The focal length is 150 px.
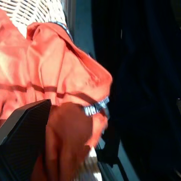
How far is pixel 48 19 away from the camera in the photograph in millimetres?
192

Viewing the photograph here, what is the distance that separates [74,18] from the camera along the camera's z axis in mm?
176

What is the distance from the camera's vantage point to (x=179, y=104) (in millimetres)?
95

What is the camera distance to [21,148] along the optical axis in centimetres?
7.3

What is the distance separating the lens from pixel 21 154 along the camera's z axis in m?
0.07

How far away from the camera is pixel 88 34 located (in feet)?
0.61

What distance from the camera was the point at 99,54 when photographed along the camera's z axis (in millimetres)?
197

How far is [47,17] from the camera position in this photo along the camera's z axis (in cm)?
19.2

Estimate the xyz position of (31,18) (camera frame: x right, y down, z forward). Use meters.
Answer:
(-0.075, -0.092, 0.193)

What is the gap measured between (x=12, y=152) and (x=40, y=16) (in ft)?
0.58

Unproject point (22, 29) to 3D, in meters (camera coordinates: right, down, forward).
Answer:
(-0.086, -0.078, 0.194)

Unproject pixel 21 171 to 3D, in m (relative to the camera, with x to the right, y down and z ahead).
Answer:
(-0.033, 0.039, 0.074)

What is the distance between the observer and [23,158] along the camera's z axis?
0.08 meters
